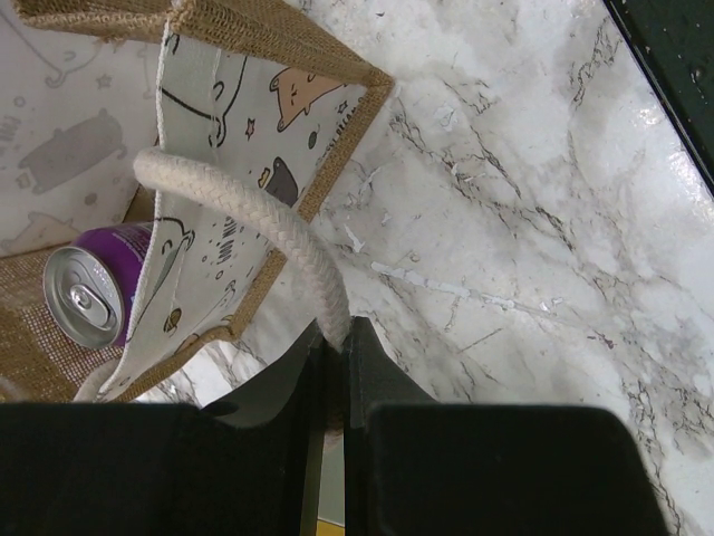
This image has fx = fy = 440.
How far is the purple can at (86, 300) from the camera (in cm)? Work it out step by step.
Physical size ≈ 6.2 cm
Edges: (76, 342), (104, 227)
Size in pixels = √((104 − 76)² + (342 − 227)²) = 118 px
Distance = focal length × physical size ÷ size in pixels = 440 × 6.2 ÷ 118 = 23.1 cm
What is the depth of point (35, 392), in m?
0.21
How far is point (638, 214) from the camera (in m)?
0.22
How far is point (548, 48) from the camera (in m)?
0.22
